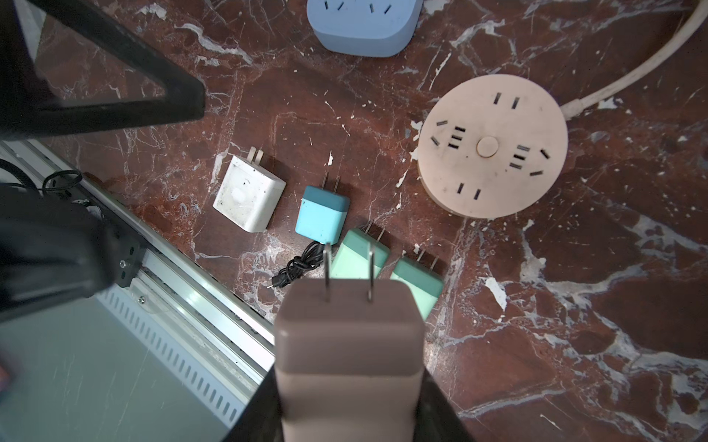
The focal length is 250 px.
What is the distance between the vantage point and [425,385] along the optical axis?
0.244 feet

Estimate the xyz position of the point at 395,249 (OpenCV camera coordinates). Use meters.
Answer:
(0.048, 0.024, 0.238)

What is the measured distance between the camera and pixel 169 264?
0.32 meters

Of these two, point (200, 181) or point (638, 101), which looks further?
point (200, 181)

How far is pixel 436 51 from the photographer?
0.729ft

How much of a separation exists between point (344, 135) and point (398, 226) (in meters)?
0.10

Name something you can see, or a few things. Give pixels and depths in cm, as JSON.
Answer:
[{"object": "round pink socket", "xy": [492, 151], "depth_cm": 18.5}, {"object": "mauve two-prong plug", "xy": [349, 344], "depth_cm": 6.3}, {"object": "blue socket strip", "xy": [364, 23], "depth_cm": 21.0}]

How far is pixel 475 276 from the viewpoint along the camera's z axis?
218 mm

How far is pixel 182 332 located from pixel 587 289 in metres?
0.42

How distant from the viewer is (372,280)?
0.255ft

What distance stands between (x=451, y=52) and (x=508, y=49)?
1.72 inches

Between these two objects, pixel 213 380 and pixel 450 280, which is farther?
pixel 213 380

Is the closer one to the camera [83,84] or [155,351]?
[155,351]

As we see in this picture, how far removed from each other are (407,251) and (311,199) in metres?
0.10

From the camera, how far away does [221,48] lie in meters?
0.29

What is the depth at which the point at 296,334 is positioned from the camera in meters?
0.06

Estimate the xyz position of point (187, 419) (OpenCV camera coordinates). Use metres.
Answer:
(-0.199, 0.233, 0.315)

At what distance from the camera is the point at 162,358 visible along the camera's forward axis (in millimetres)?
325
